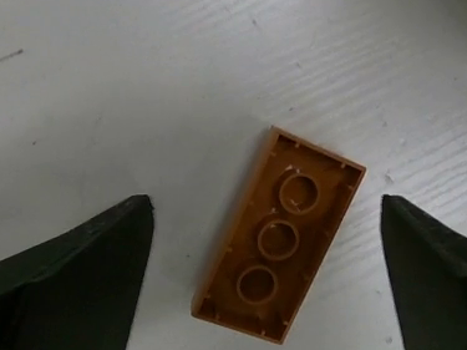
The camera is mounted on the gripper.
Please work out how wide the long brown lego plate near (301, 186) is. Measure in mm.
34 mm

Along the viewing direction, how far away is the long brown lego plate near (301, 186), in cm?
16 cm

